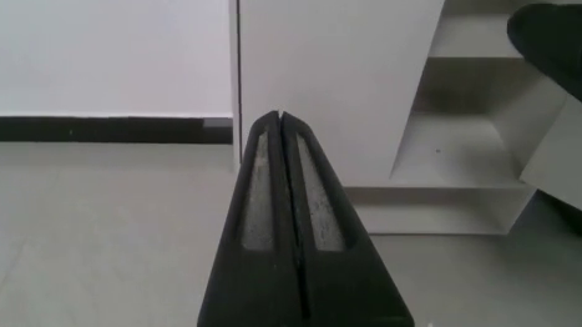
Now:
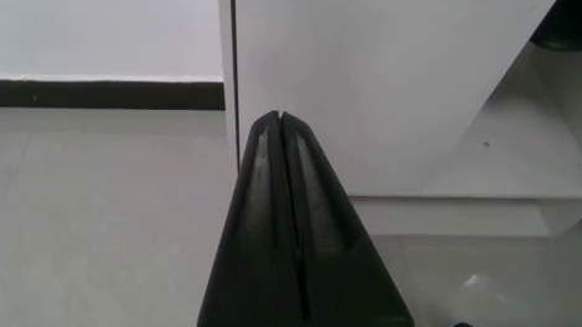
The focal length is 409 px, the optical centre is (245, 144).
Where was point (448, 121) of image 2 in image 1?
[394, 113]
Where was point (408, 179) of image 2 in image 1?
[374, 169]
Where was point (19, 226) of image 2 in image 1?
[55, 231]
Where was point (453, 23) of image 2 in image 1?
[381, 34]
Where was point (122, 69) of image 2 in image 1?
[147, 106]
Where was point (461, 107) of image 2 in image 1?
[401, 101]
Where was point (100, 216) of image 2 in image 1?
[124, 222]
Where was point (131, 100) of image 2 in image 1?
[152, 133]
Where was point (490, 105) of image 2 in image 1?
[438, 123]
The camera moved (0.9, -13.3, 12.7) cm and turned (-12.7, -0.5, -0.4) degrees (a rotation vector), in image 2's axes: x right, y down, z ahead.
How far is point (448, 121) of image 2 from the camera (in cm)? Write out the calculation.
Same point in image 1: (394, 113)
Lens distortion: small
With the camera's turn undone = (394, 113) rotated by (12.7, 0.5, 0.4) degrees = (405, 20)
Disparity in y = 20 − 121 = -101 px
Pixels from centre = 20 − 144 = -124 px
Depth = (focal length × move down − pixels from centre × move ahead) / disparity = (409 × (-13.3) − (-124) × 12.7) / (-101) = (-5439.7 − (-1574.8)) / (-101) = -3864.9 / (-101) = 38.3 cm
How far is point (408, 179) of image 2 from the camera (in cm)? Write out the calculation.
Same point in image 1: (374, 169)
Lens distortion: small
With the camera's turn undone = (374, 169) rotated by (12.7, 0.5, 0.4) degrees = (380, 79)
Disparity in y = 79 − 179 = -100 px
Pixels from centre = 79 − 144 = -65 px
Depth = (focal length × move down − pixels from centre × move ahead) / disparity = (409 × (-13.3) − (-65) × 12.7) / (-100) = (-5439.7 − (-825.5)) / (-100) = -4614.2 / (-100) = 46.1 cm
